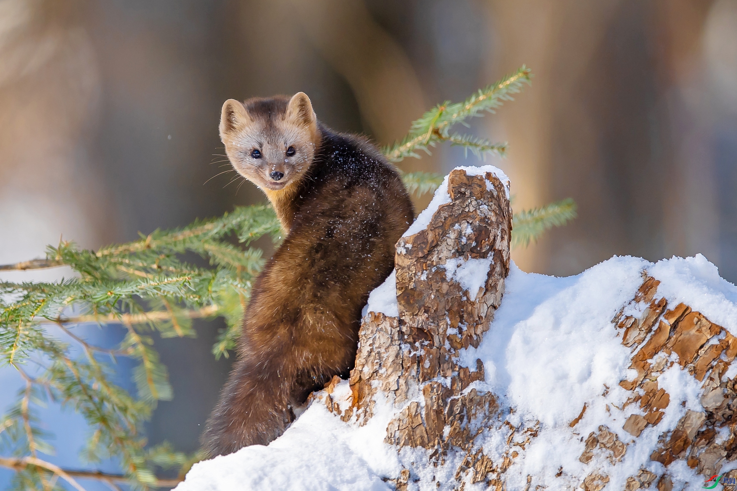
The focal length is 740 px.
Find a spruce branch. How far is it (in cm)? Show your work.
Location: (455, 115)
Endpoints: (387, 158), (530, 79)
Apparent size = √((530 − 387)² + (158 − 79)²) = 163 px
Real size ≈ 19.5 cm
Distance from the camera = focal length × real size ÷ apparent size = 740 × 19.5 ÷ 163 = 88.5 cm
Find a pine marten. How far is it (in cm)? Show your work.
Location: (309, 260)
Endpoints: (267, 442), (306, 95)
Apparent size = √((306 − 267)² + (442 − 95)²) = 349 px
Real size ≈ 32.7 cm
Distance from the camera = focal length × real size ÷ apparent size = 740 × 32.7 ÷ 349 = 69.3 cm
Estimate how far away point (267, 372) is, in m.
0.660
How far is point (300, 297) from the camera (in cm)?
66.9
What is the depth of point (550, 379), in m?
0.562
